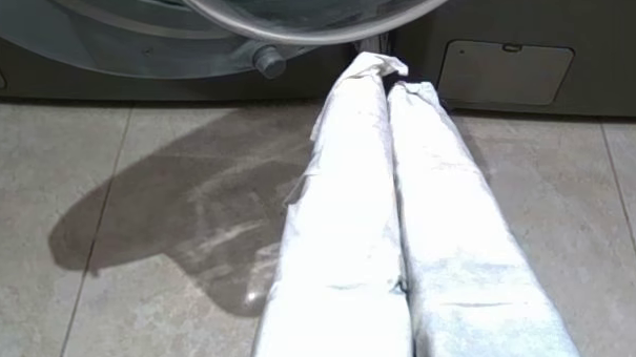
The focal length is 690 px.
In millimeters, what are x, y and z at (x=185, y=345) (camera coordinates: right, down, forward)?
(-147, 183, 781)

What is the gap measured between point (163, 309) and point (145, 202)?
14.9 cm

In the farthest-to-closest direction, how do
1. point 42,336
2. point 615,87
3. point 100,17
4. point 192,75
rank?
point 615,87
point 42,336
point 192,75
point 100,17

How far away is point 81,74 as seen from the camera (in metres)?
0.91

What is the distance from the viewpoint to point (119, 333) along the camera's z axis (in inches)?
30.99

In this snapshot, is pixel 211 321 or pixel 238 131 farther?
pixel 238 131

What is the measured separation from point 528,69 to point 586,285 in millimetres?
278

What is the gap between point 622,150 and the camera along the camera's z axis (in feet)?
3.14

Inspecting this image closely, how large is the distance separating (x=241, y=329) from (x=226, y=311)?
1.08 inches

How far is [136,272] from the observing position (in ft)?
2.72

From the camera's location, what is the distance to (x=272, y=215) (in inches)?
34.71

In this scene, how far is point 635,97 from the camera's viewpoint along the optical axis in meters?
0.93

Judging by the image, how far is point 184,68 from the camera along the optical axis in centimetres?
55.6

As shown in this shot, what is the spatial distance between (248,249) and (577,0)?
0.49 meters

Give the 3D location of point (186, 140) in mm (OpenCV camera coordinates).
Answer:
(-179, -53, 942)

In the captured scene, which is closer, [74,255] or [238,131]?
[74,255]

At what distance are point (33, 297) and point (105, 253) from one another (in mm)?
92

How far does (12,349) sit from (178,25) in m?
0.46

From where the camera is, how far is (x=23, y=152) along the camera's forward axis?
920 mm

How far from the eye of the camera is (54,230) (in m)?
0.86

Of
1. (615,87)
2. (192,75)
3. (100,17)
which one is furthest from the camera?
(615,87)

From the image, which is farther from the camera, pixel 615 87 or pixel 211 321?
pixel 615 87

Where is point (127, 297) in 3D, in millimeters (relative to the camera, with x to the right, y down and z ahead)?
(-220, 136, 812)
